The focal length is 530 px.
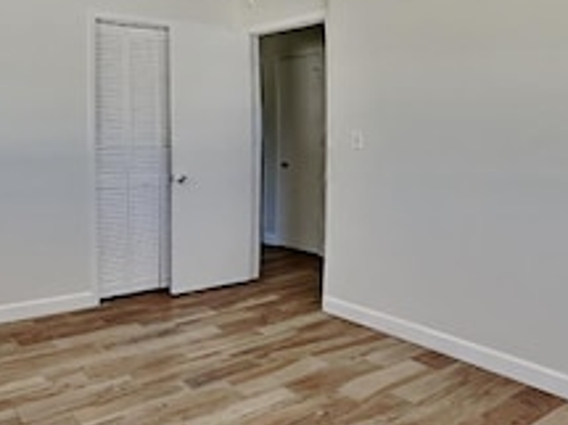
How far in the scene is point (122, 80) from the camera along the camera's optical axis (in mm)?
3403

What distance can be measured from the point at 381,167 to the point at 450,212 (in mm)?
444

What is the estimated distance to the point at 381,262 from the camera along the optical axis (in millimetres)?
3541

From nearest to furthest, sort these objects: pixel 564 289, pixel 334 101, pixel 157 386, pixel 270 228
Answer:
1. pixel 157 386
2. pixel 564 289
3. pixel 334 101
4. pixel 270 228

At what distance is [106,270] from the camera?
138 inches

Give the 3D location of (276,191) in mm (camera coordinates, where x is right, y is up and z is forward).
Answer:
(-193, 248, 5716)

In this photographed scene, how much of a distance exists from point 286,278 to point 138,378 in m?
2.10

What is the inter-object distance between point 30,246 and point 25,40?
50.5 inches

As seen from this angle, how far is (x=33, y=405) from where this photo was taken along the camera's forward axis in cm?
219

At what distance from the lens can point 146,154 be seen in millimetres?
3623

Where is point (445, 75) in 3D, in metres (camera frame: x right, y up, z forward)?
(0.76, 0.76, 3.13)

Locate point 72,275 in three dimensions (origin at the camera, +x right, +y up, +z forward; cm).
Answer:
(-139, -42, 326)

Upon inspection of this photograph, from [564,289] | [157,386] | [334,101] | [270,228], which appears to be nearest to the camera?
[157,386]

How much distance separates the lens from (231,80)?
3.92 meters

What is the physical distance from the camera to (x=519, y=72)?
2.93 m

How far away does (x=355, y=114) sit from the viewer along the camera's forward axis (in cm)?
352

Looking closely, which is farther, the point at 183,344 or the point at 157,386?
the point at 183,344

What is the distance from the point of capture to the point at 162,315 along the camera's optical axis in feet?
11.2

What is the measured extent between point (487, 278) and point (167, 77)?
219 cm

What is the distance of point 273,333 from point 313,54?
9.75ft

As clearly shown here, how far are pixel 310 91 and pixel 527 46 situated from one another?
2.63 metres

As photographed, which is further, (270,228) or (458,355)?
(270,228)
